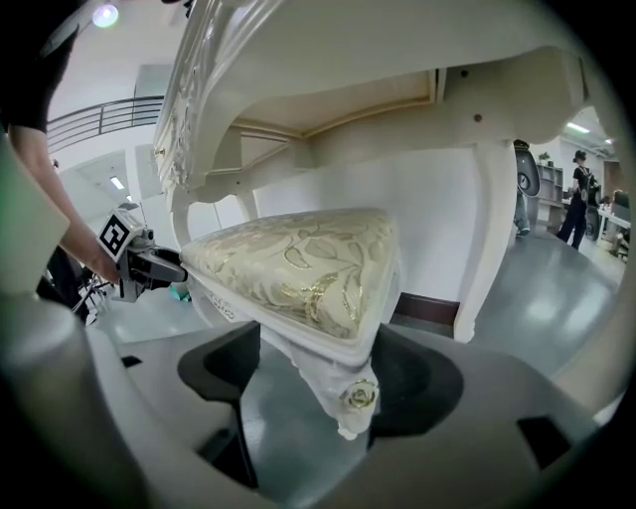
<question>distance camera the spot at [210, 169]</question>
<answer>17.0 centimetres.</answer>
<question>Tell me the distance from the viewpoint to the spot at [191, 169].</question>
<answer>15.2 centimetres.</answer>
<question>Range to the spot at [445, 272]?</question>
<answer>37.2 centimetres.</answer>
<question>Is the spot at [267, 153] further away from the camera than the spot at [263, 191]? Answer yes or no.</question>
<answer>No.</answer>
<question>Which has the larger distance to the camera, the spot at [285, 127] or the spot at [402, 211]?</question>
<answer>The spot at [402, 211].</answer>
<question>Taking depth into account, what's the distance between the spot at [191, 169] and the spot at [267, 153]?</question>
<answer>34.0 centimetres.</answer>
